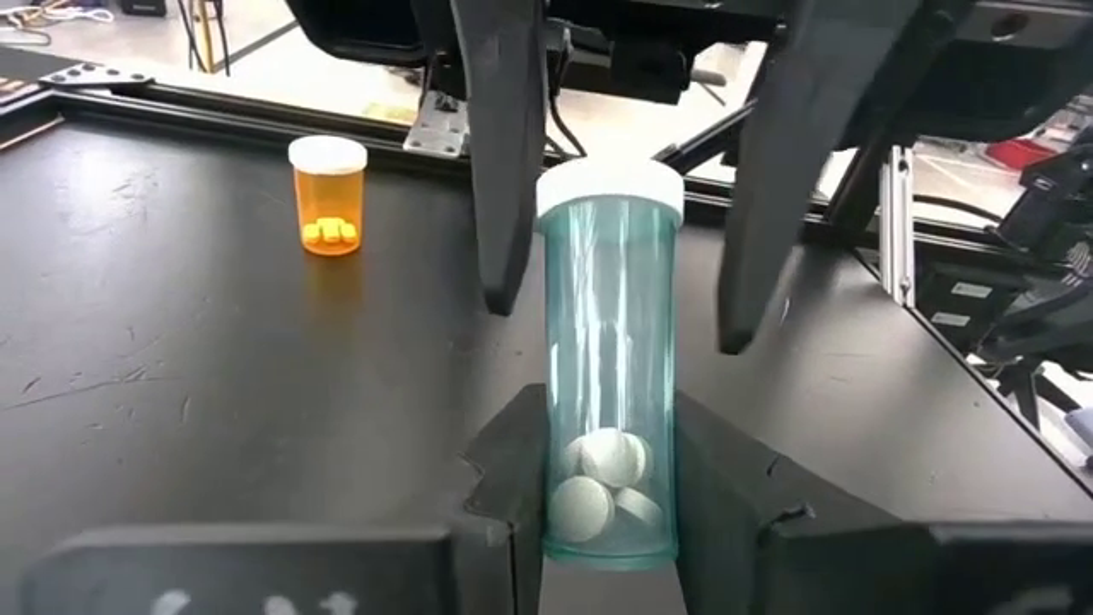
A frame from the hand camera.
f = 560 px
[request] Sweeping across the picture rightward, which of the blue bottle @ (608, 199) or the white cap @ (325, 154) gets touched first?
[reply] the white cap
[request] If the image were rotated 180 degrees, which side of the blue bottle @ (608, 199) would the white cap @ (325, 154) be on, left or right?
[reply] right
